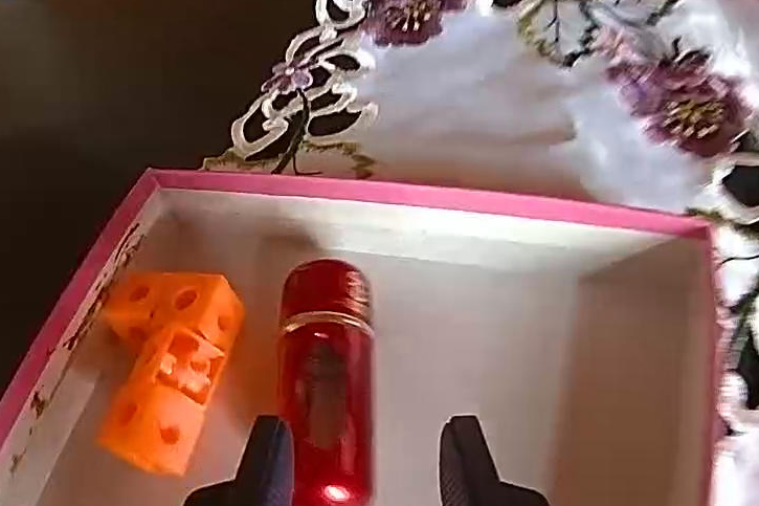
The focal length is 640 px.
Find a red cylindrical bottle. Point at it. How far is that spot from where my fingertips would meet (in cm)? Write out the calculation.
Where the fingertips would meet: at (369, 441), depth ≈ 12.9 cm
Red cylindrical bottle: at (324, 300), depth ≈ 17.3 cm
Forward = object depth − fingertip depth = 17.3 − 12.9 = 4.4 cm
Right of the fingertips ≈ -1.2 cm
Down from the fingertips ≈ -2.7 cm
Distance = √(forward² + right² + down²) = √(4.4² + (-1.2)² + (-2.7)²) = 5.3 cm
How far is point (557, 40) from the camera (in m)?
0.262
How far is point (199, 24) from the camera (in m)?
0.348
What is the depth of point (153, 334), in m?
0.185
